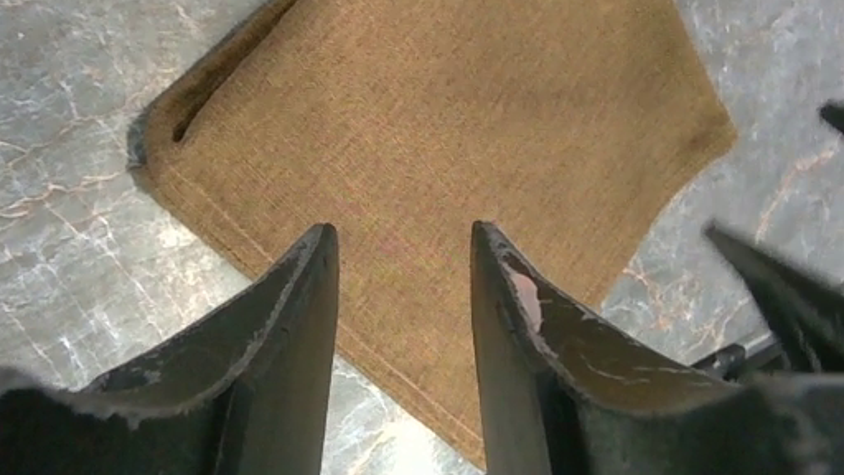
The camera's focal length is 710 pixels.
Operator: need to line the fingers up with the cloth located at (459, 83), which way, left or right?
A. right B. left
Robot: A.
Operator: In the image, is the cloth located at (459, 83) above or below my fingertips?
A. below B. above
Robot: B.
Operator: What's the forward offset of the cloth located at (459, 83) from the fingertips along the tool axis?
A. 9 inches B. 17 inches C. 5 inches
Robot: C.
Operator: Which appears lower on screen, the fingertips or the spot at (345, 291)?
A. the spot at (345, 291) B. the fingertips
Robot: A.
